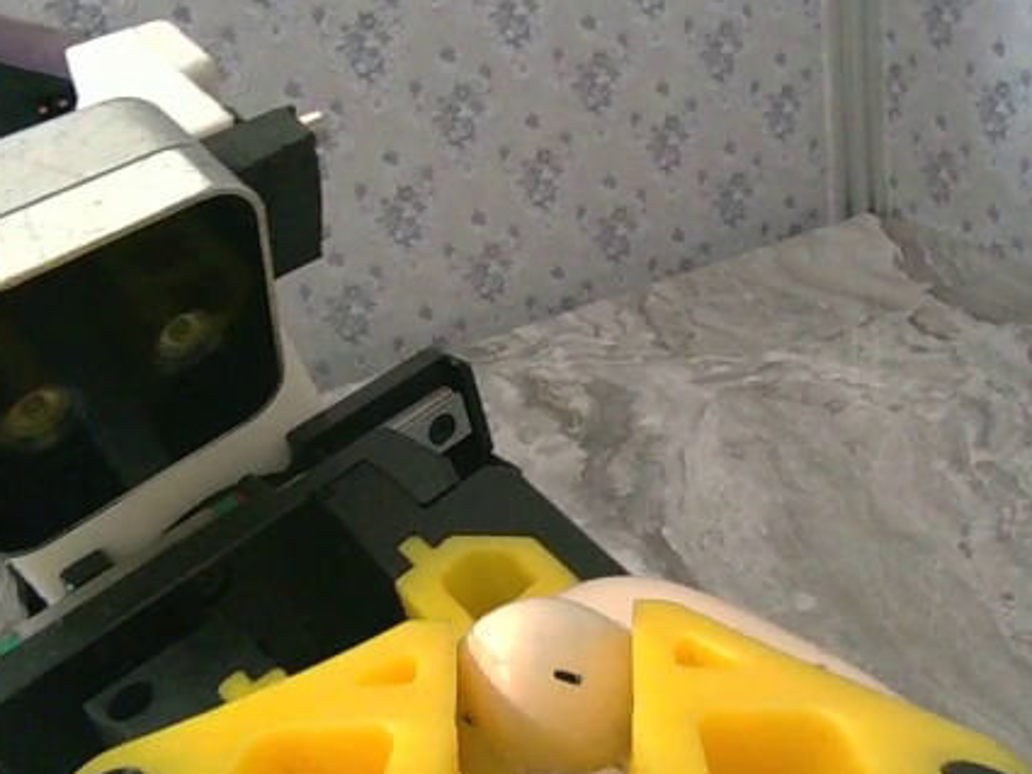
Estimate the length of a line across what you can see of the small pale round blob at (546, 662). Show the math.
Physical size ~ 1.4 cm
Edges: (546, 598), (546, 770)
Size in the image = 770 - 598 = 172 px
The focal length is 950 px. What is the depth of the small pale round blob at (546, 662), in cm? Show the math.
Depth = focal length * physical size / size in the image = 950 * 1.4 / 172 = 7.7 cm
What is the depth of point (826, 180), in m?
0.87
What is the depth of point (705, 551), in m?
0.47
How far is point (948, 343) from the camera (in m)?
0.61
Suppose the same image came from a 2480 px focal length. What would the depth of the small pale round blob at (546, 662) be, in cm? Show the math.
Depth = focal length * physical size / size in the image = 2480 * 1.4 / 172 = 20.2 cm
